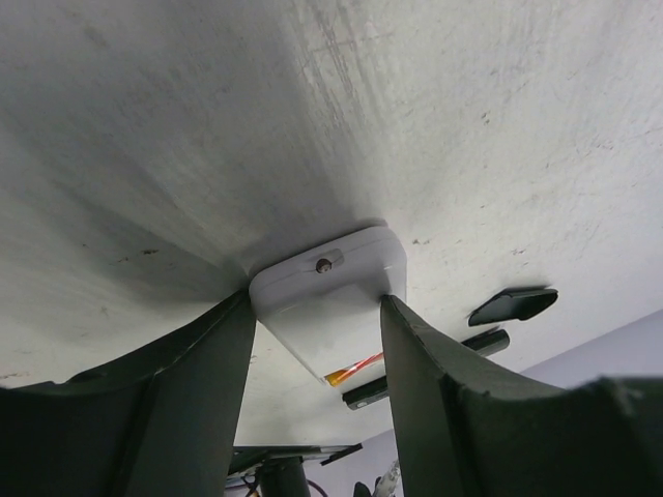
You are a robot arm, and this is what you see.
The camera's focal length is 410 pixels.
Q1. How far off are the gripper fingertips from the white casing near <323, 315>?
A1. I'd put it at 0.3 in.

